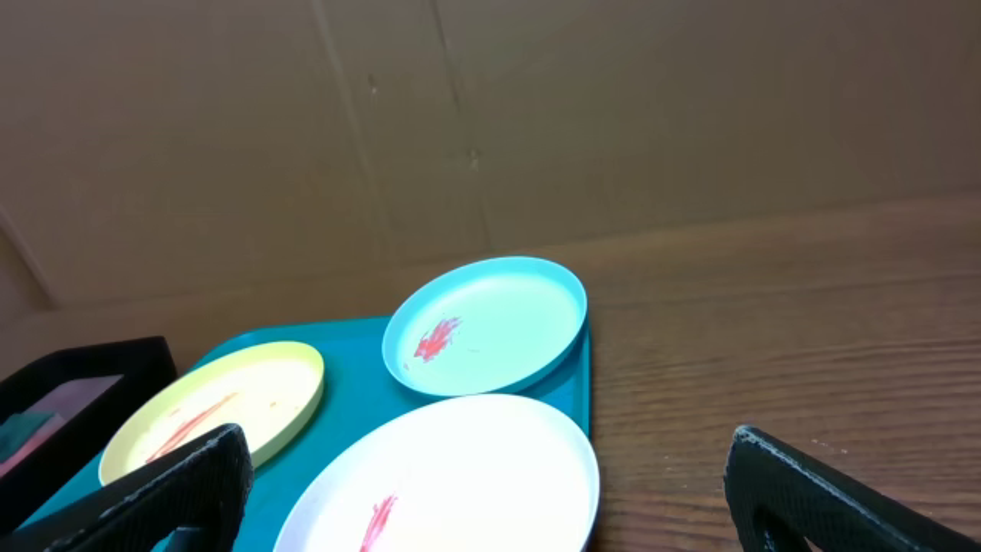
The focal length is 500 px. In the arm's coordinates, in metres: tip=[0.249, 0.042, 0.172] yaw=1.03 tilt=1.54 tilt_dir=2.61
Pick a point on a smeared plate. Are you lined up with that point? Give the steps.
Smeared plate: at (468, 477)
Going straight down, the gripper lands: below the image
Error right in the image ≈ -0.053 m
Error up in the image ≈ 0.154 m
Image right, in the arm's axes = (cos(yaw), sin(yaw)) = (cos(1.03), sin(1.03)) = (0.515, 0.857)
Image up, in the arm's axes = (-sin(yaw), cos(yaw)) = (-0.857, 0.515)
Move = error right × image right + error up × image up = -0.053 × (0.515, 0.857) + 0.154 × (-0.857, 0.515) = (-0.159, 0.034) m
Goal = tip + move = (0.249, 0.042) + (-0.159, 0.034) = (0.090, 0.076) m
Length of the move = √((-0.159)² + 0.034²) = 0.163 m
Lined up (within 0.02 m)? 0.163 ≥ 0.02, so no
